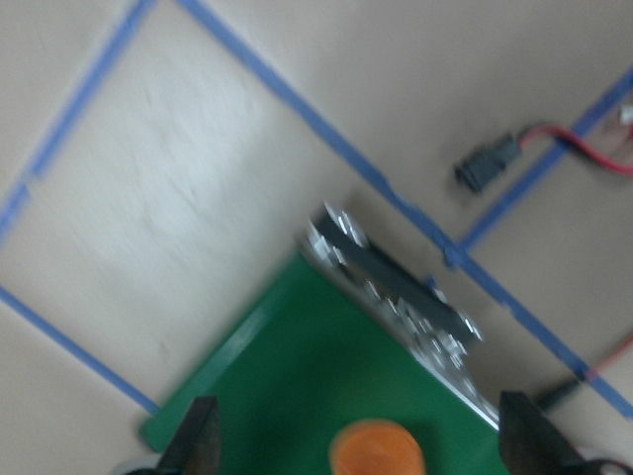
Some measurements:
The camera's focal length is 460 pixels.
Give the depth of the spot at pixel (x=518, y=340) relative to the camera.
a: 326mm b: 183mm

a

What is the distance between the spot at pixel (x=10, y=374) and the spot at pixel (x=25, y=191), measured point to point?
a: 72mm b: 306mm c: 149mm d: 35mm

c

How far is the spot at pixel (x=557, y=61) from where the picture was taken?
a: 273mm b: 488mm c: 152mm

a

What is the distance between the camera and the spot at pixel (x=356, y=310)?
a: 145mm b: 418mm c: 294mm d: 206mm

c

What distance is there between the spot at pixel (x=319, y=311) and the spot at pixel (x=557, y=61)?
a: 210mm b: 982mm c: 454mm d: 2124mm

a

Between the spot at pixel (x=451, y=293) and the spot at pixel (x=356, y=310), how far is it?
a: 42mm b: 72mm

b

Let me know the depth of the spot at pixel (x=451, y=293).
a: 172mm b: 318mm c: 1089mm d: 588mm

b

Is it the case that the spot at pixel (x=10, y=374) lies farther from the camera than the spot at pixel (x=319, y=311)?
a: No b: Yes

b

